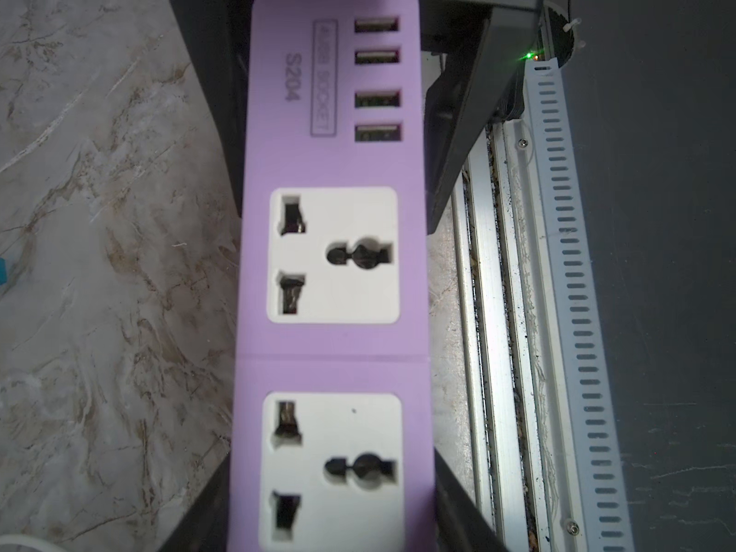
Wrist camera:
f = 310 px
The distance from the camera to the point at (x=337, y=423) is 7.5 cm.
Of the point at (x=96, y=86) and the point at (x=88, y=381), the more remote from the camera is the point at (x=96, y=86).
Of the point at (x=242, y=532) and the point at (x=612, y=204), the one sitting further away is the point at (x=612, y=204).
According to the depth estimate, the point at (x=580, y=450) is 30.8 cm from the camera.
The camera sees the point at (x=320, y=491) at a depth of 7.1 cm.
